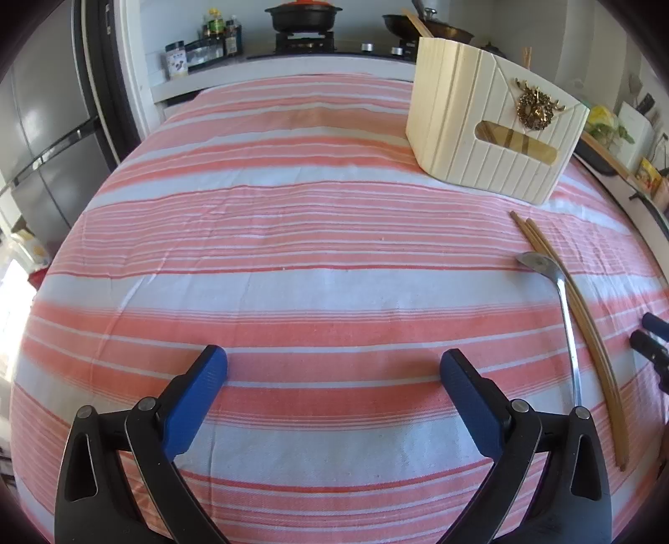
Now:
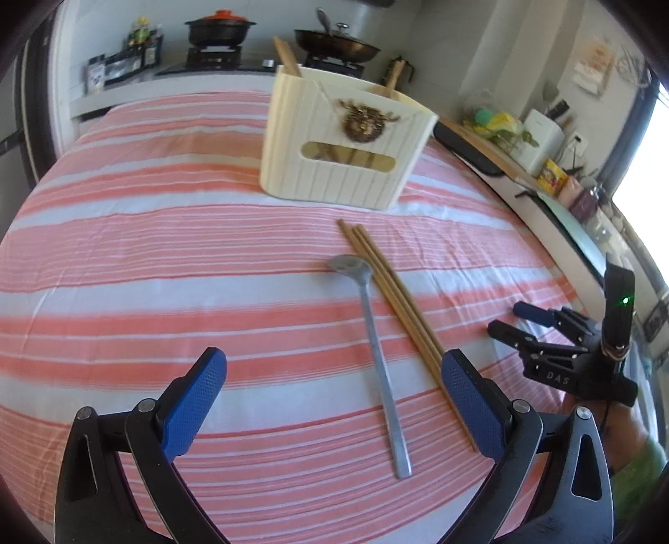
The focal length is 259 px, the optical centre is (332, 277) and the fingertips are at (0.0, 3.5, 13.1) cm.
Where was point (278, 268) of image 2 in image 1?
[473, 263]
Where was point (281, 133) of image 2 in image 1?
[453, 109]
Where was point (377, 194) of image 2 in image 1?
[537, 187]
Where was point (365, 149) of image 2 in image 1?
[534, 137]
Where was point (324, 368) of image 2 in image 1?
[530, 383]
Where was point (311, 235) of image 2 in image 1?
[492, 227]
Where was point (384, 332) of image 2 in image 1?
[575, 341]
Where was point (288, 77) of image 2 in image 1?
[460, 47]
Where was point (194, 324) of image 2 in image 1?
[388, 332]
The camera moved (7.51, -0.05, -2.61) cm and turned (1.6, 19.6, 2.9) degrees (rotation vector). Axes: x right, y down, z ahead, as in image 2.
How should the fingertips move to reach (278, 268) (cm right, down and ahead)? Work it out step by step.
Same point in image 1: (473, 263)
Lens distortion: too large to triangulate
Estimated depth ≈ 19.4 cm
Right of the camera = (x - centre x) · depth / focal length = (278 - 332) · 19.4 / 259 = -4.0 cm
Down from the camera = (y - centre y) · depth / focal length = (268 - 277) · 19.4 / 259 = -0.7 cm
Offset = (right, down, depth) - fingertips = (-4.0, -0.7, 19.4) - (0.0, 3.5, 13.1) = (-4.0, -4.2, 6.3) cm
Is that point where the fingertips would close? no
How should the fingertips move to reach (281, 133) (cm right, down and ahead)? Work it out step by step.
Same point in image 1: (453, 109)
Lens distortion: too large to triangulate
Estimated depth ≈ 19.9 cm
Right of the camera ≈ -4.5 cm
Down from the camera ≈ -12.6 cm
Offset = (right, down, depth) - fingertips = (-4.5, -12.6, 19.9) - (0.0, 3.5, 13.1) = (-4.5, -16.1, 6.8) cm
Is that point where the fingertips would close? no
